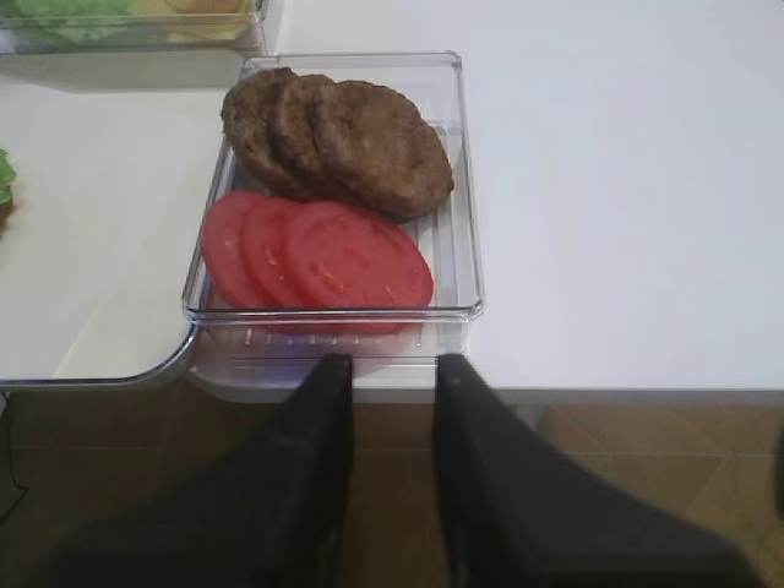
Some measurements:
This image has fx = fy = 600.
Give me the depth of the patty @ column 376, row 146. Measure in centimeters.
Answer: 32.1 centimeters
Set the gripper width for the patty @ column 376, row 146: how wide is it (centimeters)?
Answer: 9.0 centimeters
